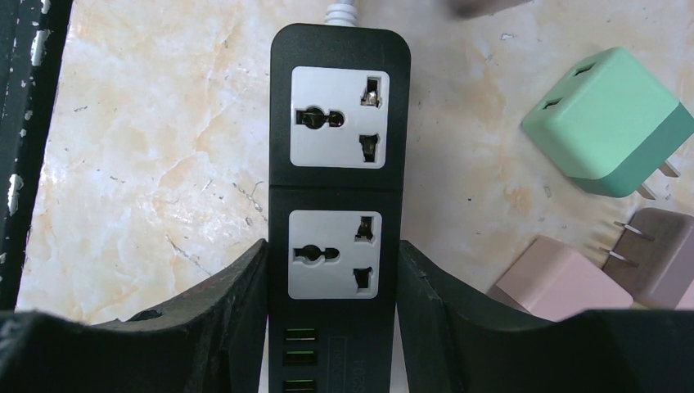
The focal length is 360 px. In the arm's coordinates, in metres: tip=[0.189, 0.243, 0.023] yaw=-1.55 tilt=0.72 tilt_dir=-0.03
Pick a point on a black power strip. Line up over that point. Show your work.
Black power strip: pixel (340, 147)
Going straight down, the gripper lands at: (337, 247)
Gap right in the image ≈ 0.000 m
Gap up in the image ≈ 0.041 m
Image right, in the arm's axes = (cos(yaw), sin(yaw)) = (cos(-1.55), sin(-1.55)) = (0.021, -1.000)
Image up, in the arm's axes = (-sin(yaw), cos(yaw)) = (1.000, 0.021)
Move = gap right × image right + gap up × image up = 0.000 × (0.021, -1.000) + 0.041 × (1.000, 0.021) = (0.041, 0.001) m
New position = tip + move = (0.189, 0.243) + (0.041, 0.001) = (0.230, 0.244) m
Length of the move = √(0.041² + 0.001²) = 0.041 m
Already lined up (within 0.02 m)? 0.041 ≥ 0.02, so no
